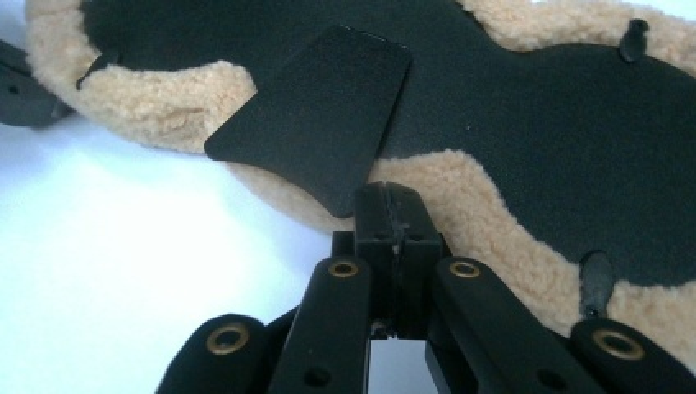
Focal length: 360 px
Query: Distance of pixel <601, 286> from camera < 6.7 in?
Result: yep
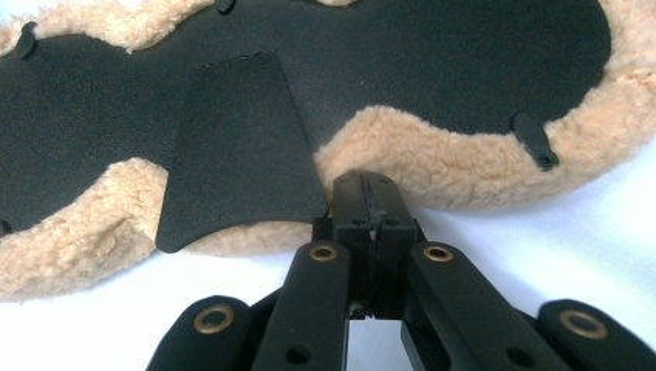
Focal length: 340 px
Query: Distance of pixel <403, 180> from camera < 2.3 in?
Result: nope
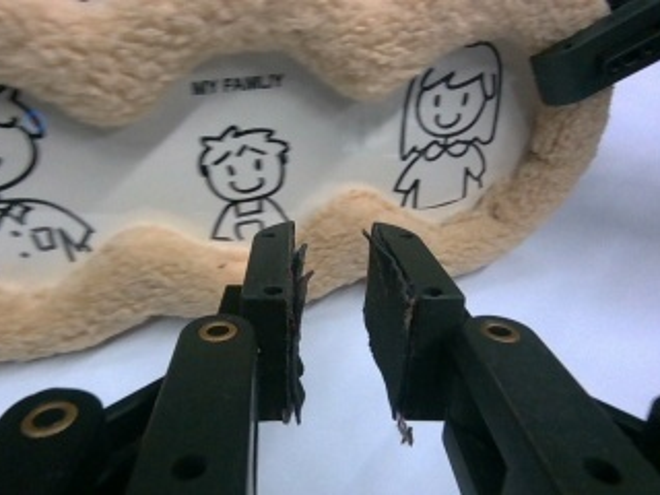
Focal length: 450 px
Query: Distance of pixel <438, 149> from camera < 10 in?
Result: yep
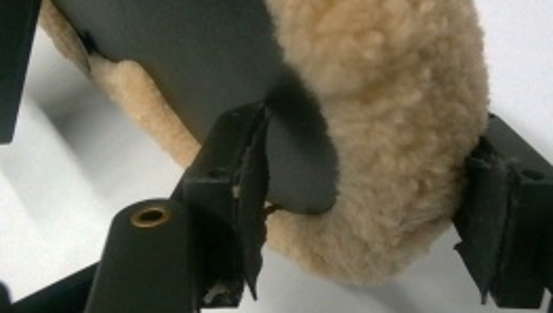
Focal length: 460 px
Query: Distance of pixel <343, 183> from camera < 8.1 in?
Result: yep
